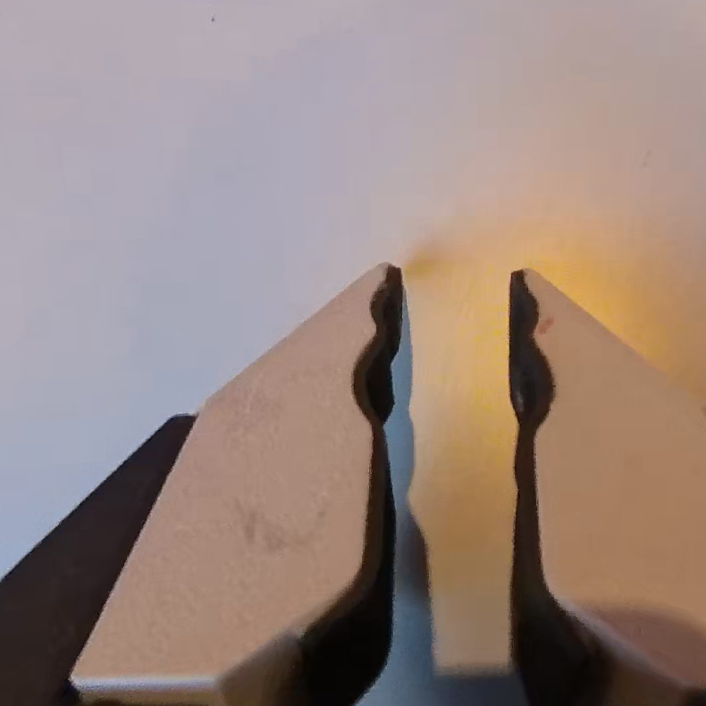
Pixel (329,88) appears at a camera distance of seventeen centimetres.
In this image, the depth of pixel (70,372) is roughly seventeen centimetres.
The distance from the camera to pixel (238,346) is sixteen centimetres.
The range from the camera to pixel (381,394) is eleven centimetres.
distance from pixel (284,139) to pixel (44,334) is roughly seven centimetres
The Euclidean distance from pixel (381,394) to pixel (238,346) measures six centimetres.
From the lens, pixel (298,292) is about sixteen centimetres away.
